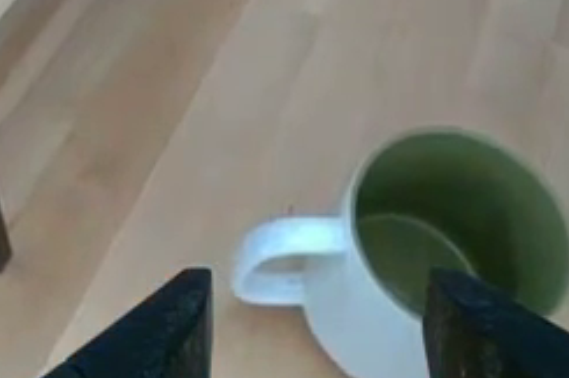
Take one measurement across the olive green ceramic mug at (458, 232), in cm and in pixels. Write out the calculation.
Physical span ≈ 12.3 cm
Endpoints: (311, 331), (539, 179)
Span in pixels = √((539 - 311)² + (331 - 179)²) = 274 px
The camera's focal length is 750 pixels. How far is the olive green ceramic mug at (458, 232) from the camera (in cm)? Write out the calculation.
Depth = focal length × physical span / span in pixels = 750 × 12.3 / 274 = 33.7 cm
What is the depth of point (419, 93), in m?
0.45
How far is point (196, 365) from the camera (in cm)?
8.8
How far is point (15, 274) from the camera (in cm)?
35.7
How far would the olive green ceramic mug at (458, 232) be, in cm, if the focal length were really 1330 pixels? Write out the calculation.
Depth = focal length × physical span / span in pixels = 1330 × 12.3 / 274 = 59.7 cm
